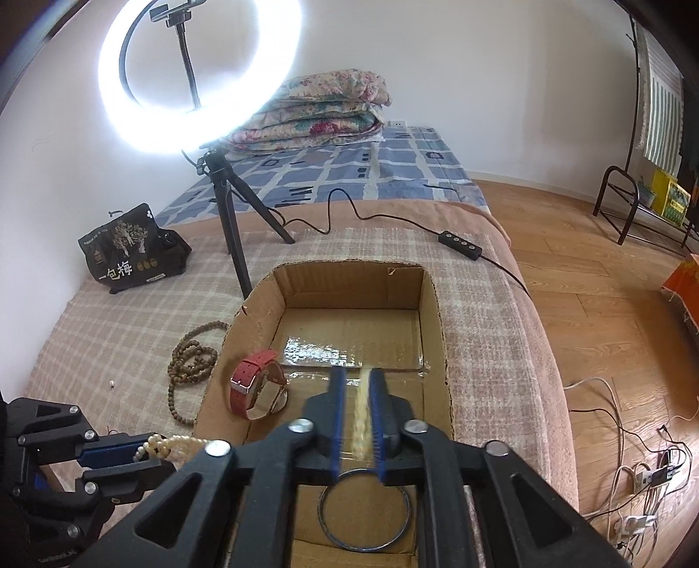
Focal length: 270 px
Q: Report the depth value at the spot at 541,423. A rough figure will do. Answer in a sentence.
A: The range from the camera to the spot at 541,423 is 18 cm.
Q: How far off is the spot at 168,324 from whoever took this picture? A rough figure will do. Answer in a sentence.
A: Seen from the camera, the spot at 168,324 lies at a depth of 32 cm.
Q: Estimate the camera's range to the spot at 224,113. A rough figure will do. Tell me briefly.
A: The spot at 224,113 is at a depth of 21 cm.
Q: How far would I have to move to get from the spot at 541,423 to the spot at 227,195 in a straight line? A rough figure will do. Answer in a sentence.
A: Between the spot at 541,423 and the spot at 227,195, the distance is 43 cm.
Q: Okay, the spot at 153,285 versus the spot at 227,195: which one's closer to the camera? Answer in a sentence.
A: Between the spot at 227,195 and the spot at 153,285, the nearer to the camera turns out to be the spot at 227,195.
